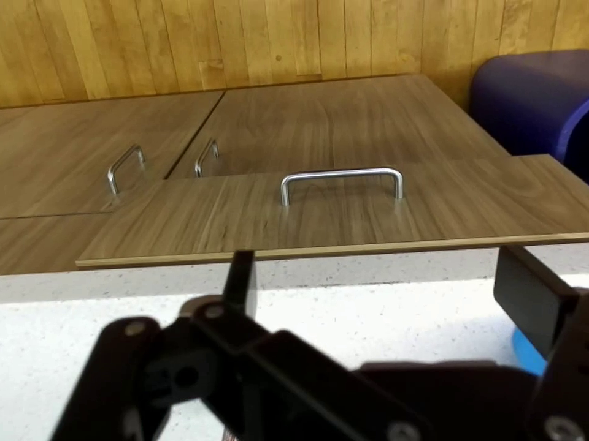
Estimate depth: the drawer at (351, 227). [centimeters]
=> I'd estimate 36.5 centimeters.
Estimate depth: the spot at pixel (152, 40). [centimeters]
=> I'd estimate 103.1 centimeters.
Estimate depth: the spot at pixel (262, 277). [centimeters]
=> I'd estimate 31.7 centimeters.
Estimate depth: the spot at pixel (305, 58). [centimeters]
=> I'd estimate 104.2 centimeters.
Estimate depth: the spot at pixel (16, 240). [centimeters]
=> I'd estimate 46.5 centimeters.
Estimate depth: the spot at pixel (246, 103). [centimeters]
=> I'd estimate 87.6 centimeters.
